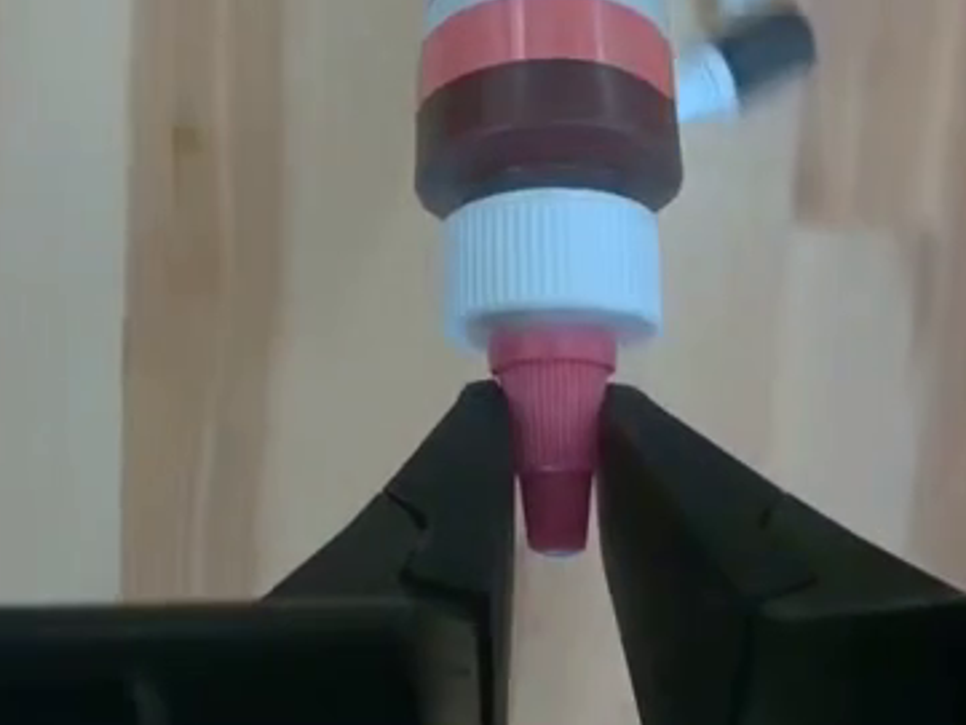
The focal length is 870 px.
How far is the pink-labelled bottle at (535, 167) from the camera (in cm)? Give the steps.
True size ≈ 3.2 cm
Opposite edges: (418, 167), (681, 167)
Size in the image = 681 − 418 = 263 px
Depth = focal length × true size / size in the image = 870 × 3.2 / 263 = 10.6 cm
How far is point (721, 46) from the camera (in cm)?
22.1
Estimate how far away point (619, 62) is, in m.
0.104
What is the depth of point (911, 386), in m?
0.247
